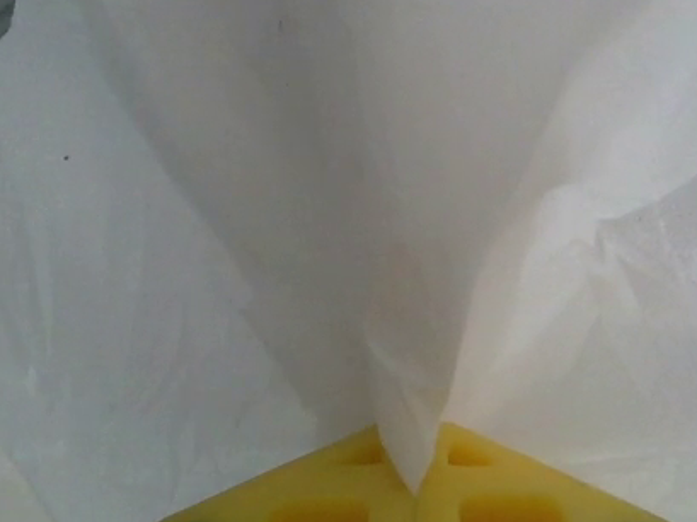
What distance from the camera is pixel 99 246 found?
0.650 ft

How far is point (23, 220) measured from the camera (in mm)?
203

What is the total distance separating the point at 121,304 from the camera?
0.200 meters

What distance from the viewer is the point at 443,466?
0.255ft

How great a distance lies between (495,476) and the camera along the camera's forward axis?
0.244 ft
